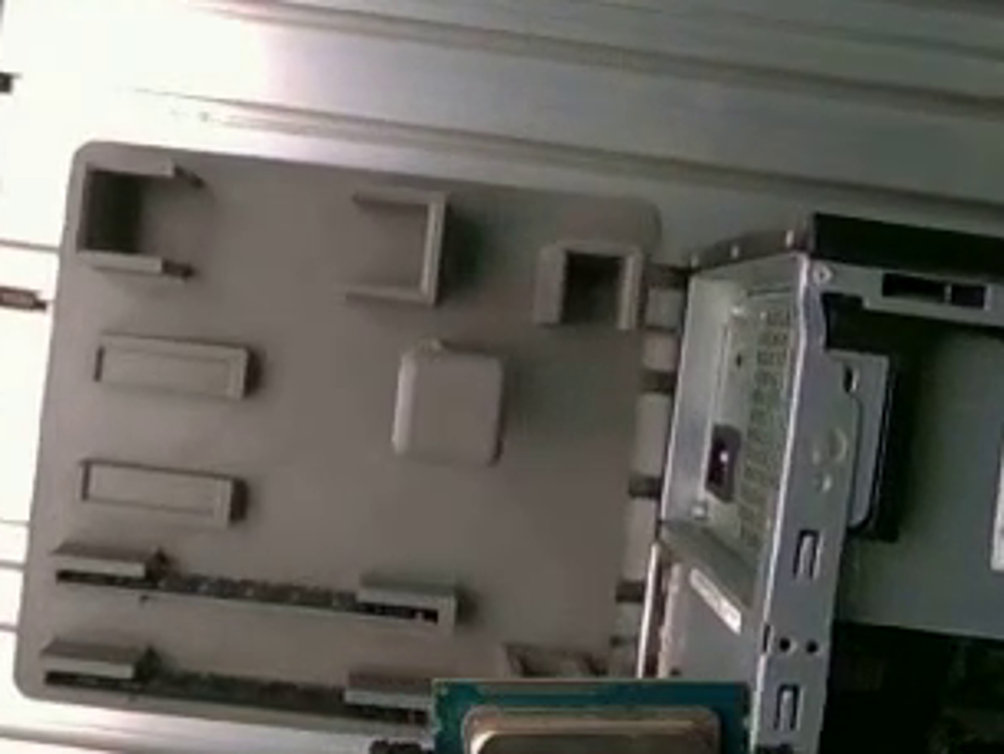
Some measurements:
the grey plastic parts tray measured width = 227 mm
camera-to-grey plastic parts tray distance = 482 mm
